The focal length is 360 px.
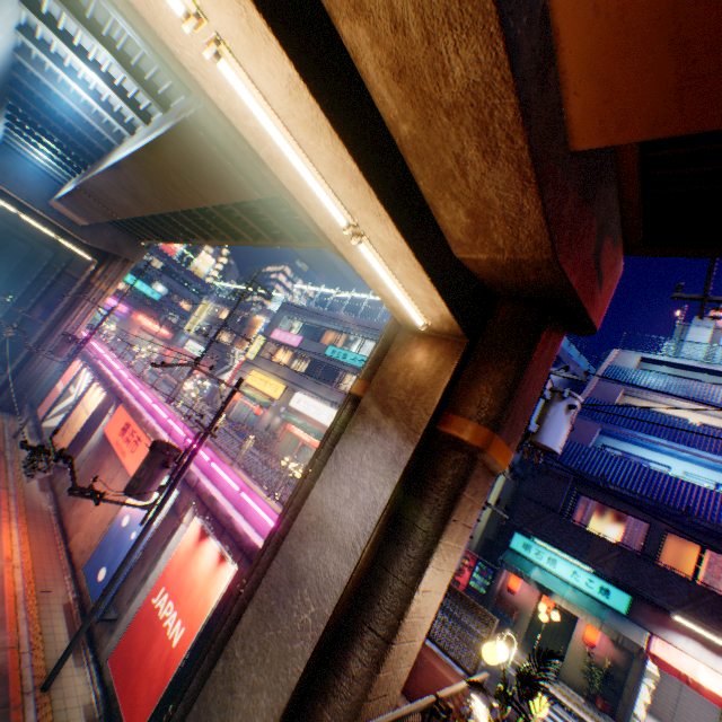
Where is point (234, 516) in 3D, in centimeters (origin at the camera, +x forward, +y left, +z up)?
(1091, 384, -469)

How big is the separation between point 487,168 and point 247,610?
749 cm

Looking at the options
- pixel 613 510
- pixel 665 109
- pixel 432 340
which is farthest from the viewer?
pixel 613 510

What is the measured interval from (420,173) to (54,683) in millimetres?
15956

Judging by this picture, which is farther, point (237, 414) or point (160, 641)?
point (237, 414)

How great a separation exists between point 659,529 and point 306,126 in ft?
60.1

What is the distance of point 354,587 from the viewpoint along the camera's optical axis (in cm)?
566

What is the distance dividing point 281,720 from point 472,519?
4041 mm

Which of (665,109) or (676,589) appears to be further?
(676,589)

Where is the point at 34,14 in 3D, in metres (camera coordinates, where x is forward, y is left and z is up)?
(8.93, 8.08, 8.58)

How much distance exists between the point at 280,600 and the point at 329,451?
2.62 m

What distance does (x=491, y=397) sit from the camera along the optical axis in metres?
6.04

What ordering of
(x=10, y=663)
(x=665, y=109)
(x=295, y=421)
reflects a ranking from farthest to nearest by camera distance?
(x=295, y=421), (x=10, y=663), (x=665, y=109)

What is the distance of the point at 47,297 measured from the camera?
3653 centimetres

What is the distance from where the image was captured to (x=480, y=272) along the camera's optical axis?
5.78m

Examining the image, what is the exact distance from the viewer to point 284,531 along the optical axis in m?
7.02

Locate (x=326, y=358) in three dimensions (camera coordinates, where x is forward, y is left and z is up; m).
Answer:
(29.19, 2.78, 0.23)

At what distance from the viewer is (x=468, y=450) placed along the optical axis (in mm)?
5879

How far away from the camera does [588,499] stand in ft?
52.5

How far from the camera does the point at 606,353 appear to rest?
78.6 ft

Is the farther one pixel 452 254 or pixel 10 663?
pixel 10 663

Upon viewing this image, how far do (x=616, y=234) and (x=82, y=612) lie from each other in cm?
1929

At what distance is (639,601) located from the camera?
43.5ft
